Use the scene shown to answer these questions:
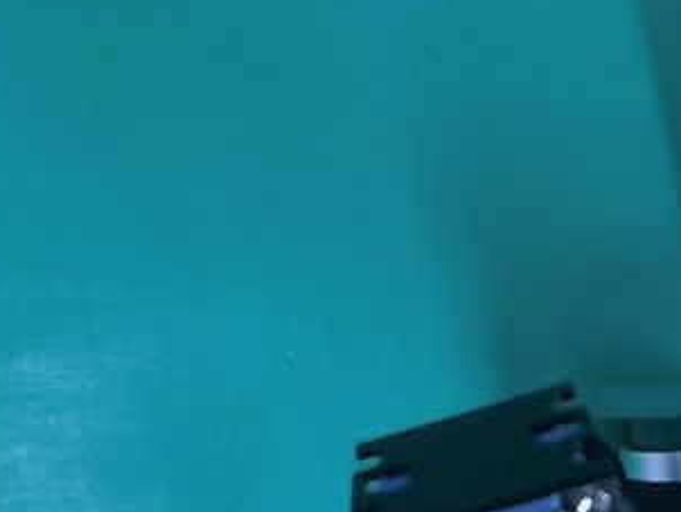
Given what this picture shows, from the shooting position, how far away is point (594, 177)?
8.87 inches

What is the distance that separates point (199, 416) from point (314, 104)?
0.072 metres

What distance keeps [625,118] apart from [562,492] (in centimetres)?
11.8

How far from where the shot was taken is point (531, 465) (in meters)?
0.138

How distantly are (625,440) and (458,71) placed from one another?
8.8 cm

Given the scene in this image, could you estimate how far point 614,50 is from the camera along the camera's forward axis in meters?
0.227

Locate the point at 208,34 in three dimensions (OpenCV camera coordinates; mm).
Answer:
(-29, -48, 236)

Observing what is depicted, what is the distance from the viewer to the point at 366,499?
145mm

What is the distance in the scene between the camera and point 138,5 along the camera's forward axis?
0.238m

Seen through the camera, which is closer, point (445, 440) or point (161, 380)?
point (445, 440)

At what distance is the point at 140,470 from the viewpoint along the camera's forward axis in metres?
0.228

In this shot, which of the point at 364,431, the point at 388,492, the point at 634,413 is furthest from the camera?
the point at 364,431

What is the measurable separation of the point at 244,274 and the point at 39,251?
0.045 metres

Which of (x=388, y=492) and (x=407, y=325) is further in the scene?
(x=407, y=325)

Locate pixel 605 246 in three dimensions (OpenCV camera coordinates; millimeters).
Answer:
(57, -2, 224)

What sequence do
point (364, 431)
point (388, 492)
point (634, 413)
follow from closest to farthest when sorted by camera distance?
point (388, 492) < point (634, 413) < point (364, 431)

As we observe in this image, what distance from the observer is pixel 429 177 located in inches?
9.00

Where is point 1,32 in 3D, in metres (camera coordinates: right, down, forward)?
(-0.074, -0.049, 0.240)

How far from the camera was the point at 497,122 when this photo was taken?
0.228 m

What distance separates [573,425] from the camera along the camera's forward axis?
5.78 inches

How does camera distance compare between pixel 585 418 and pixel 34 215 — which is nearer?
pixel 585 418

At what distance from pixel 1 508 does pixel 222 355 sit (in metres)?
0.057

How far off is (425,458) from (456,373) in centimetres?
7.4
